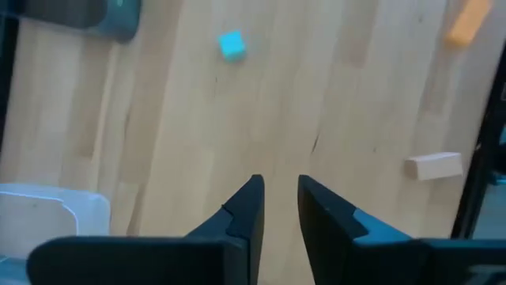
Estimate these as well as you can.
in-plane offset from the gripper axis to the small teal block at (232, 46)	left 42 mm / up 64 mm
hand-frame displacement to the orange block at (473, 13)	right 297 mm / up 109 mm / forward 306 mm
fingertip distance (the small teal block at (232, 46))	293 mm
